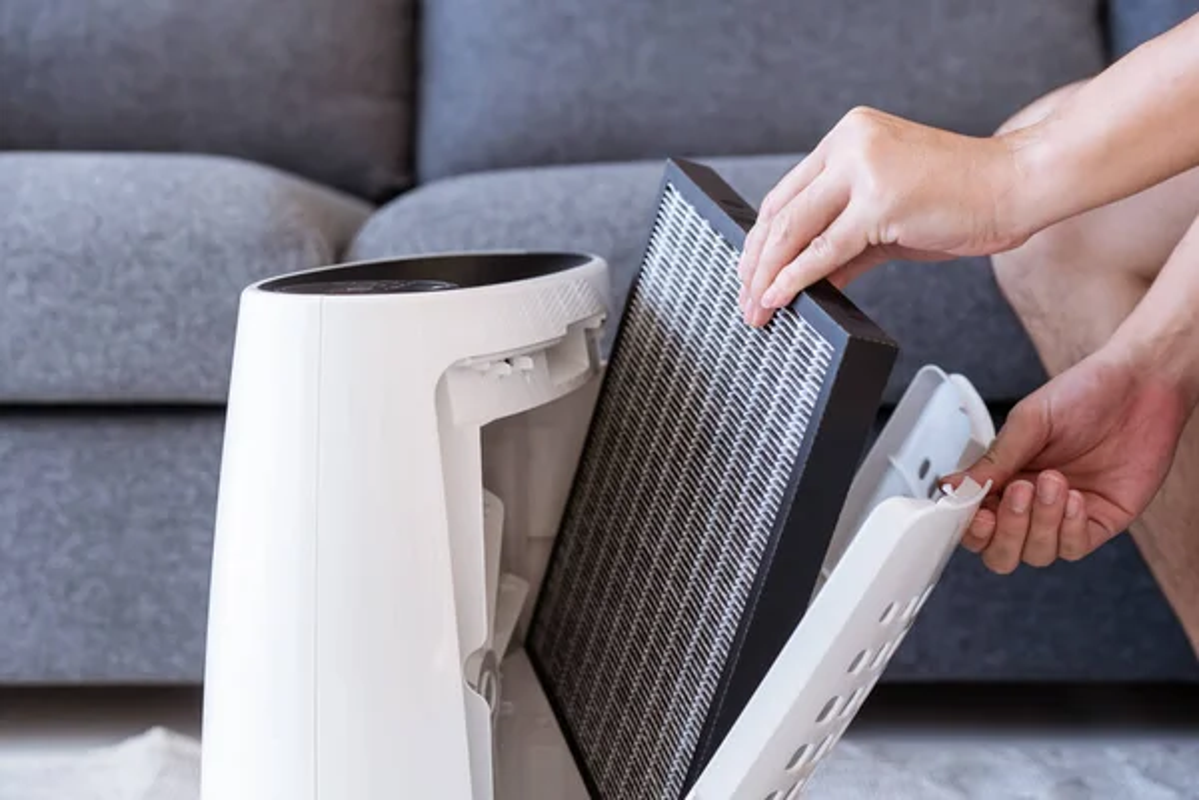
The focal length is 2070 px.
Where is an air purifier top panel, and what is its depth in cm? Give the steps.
Pixel: (428, 273)
Opposite edges: (260, 285), (592, 257)
Apparent size = √((592 - 260)² + (285 - 257)²) = 333 px
Physical size ≈ 21.0 cm
Distance from the camera = focal length × physical size / apparent size = 2070 × 21.0 / 333 = 130.5 cm
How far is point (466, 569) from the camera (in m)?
1.196
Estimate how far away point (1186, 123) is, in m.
1.154
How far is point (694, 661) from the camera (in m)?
1.168
